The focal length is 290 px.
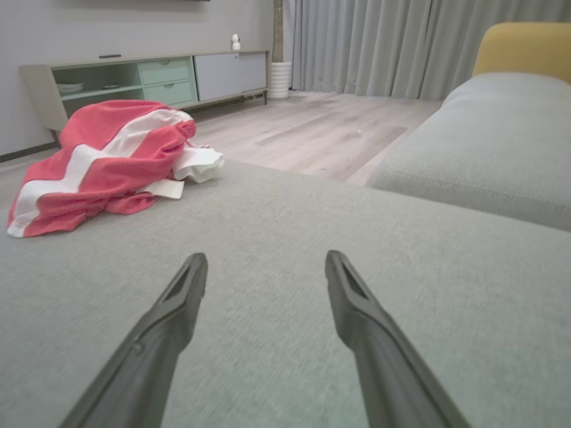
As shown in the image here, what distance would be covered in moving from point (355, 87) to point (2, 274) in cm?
400.0

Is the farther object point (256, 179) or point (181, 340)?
point (256, 179)

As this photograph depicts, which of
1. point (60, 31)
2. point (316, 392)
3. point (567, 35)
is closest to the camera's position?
point (316, 392)

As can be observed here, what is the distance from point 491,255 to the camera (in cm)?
25.3

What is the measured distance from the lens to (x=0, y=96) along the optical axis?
5.222 ft

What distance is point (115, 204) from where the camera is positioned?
317 mm

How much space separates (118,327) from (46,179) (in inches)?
9.20

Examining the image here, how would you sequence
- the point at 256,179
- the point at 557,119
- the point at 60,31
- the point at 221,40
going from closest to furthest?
1. the point at 256,179
2. the point at 557,119
3. the point at 60,31
4. the point at 221,40

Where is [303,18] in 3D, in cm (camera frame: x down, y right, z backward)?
(-237.1, 21.2, -373.8)

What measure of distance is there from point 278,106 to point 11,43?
2140 millimetres

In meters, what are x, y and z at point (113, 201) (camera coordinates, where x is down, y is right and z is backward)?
(-0.014, -0.195, -0.319)

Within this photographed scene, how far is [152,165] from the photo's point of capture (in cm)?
33.4

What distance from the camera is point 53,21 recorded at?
1727 mm

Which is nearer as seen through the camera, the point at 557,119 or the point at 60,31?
the point at 557,119

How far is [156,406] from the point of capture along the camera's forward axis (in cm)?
5.9

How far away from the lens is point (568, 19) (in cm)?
263.7

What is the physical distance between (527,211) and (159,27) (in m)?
2.745

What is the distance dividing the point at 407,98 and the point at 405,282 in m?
3.754

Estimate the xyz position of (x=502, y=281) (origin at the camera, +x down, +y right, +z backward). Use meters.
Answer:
(0.050, 0.161, -0.223)

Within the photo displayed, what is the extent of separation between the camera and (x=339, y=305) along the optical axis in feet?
0.287

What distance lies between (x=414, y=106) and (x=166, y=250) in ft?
10.752

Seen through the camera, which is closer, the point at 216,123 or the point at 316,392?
the point at 316,392

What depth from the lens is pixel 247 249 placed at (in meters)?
0.258
